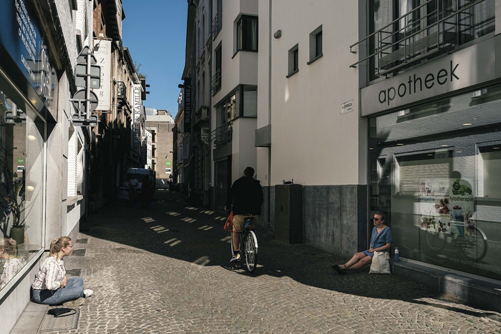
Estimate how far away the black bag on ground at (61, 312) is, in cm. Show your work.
Opposite edges: (47, 313), (76, 311)
Physical span ≈ 34.3 cm
Span in the image = √((76 - 47)² + (313 - 311)²) = 29 px
Focal length ≈ 470 px
Distance = focal length × physical span / span in the image = 470 × 34.3 / 29 = 555.9 cm
